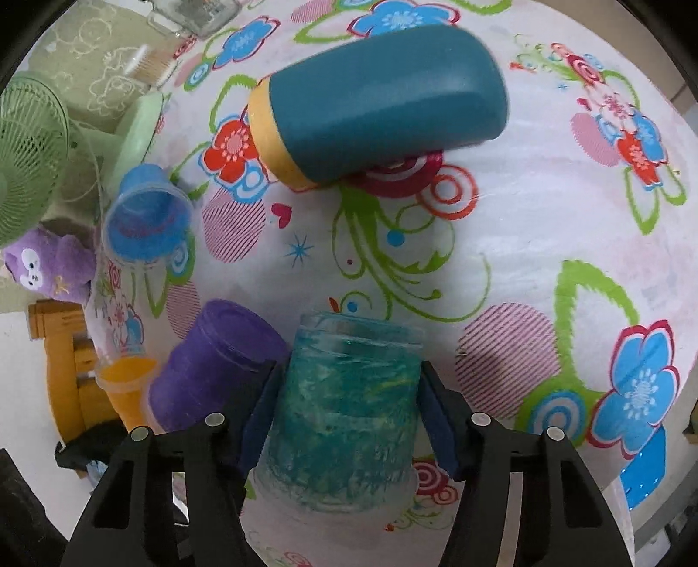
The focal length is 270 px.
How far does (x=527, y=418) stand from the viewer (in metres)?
0.108

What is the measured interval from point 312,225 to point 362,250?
0.109 ft

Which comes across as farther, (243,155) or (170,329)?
(170,329)

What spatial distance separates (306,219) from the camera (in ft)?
0.485

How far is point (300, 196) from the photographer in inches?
5.84

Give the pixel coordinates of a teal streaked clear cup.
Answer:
(344, 418)

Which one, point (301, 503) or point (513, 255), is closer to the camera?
point (301, 503)

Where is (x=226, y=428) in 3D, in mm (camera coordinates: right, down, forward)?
(-37, 40, 69)

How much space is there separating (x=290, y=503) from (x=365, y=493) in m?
0.030

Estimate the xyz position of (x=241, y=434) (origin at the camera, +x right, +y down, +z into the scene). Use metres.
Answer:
(-0.031, 0.040, 0.068)

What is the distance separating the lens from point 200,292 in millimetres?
185

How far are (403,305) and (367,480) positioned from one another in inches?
3.25

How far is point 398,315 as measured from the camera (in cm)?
13.2

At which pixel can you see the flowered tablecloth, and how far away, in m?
(523, 244), 0.107 m

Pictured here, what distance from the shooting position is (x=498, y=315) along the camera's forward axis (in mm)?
114

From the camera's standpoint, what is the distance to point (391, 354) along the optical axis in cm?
9.5

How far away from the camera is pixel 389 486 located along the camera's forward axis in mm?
85

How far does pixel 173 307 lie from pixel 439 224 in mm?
218

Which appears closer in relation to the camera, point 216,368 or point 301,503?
point 301,503
